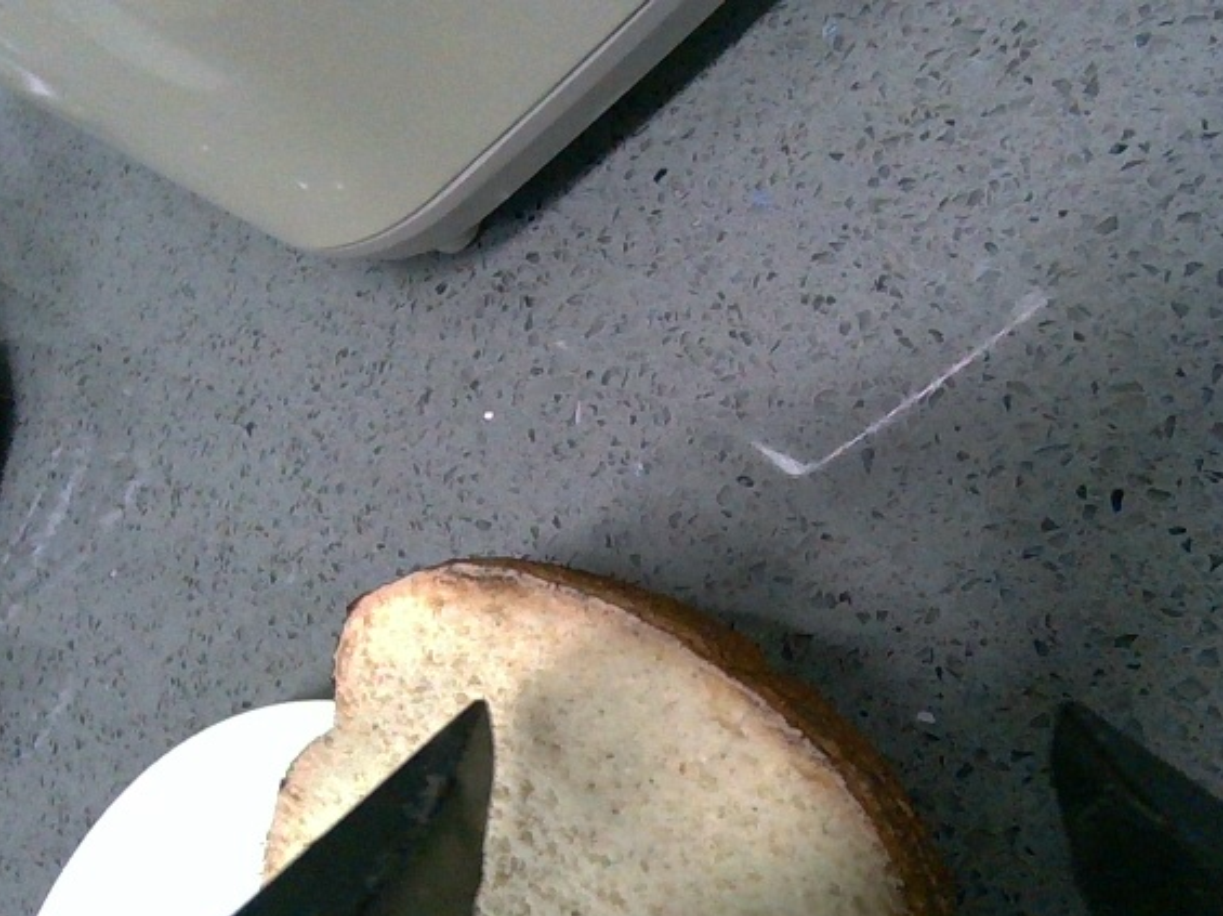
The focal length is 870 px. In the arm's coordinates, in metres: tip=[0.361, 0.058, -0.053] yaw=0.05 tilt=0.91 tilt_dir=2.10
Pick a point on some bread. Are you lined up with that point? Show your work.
Bread: pixel (711, 867)
Where the gripper would land if lowered vertically: (752, 723)
Gap right in the picture ≈ -0.003 m
Gap up in the picture ≈ -0.015 m
Picture right, in the arm's axes = (cos(yaw), sin(yaw)) = (cos(0.05), sin(0.05)) = (0.999, 0.050)
Picture up, in the arm's axes = (-sin(yaw), cos(yaw)) = (-0.050, 0.999)
Move = gap right × picture right + gap up × picture up = -0.003 × (0.999, 0.050) + (-0.015) × (-0.050, 0.999) = (-0.002, -0.015) m
New position = tip + move = (0.361, 0.058) + (-0.002, -0.015) = (0.359, 0.043) m
Distance to move = √((-0.002)² + (-0.015)²) = 0.015 m
Lined up (within 0.02 m)? 0.015 < 0.02, so yes
